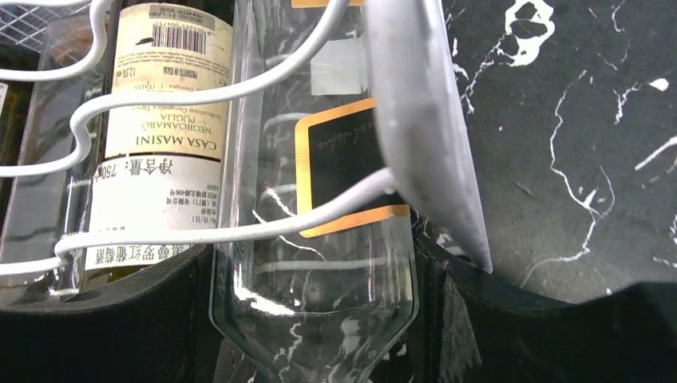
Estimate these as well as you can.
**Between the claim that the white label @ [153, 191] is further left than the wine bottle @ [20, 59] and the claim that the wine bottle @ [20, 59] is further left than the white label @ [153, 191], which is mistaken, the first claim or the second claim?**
the first claim

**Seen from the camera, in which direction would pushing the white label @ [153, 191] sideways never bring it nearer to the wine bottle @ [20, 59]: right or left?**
right

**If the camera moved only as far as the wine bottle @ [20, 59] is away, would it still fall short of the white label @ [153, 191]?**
no

